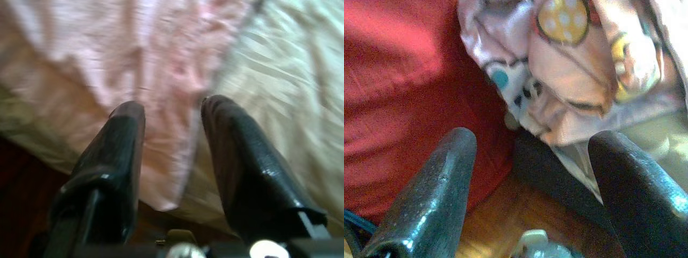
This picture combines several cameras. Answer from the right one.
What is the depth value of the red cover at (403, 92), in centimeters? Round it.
26 centimeters
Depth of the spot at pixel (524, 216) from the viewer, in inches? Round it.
24 inches
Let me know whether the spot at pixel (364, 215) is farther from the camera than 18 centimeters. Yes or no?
yes
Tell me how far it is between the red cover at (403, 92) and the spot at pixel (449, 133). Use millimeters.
204 millimeters
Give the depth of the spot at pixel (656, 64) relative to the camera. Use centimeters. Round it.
22 centimeters
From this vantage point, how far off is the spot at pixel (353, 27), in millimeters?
189 millimeters
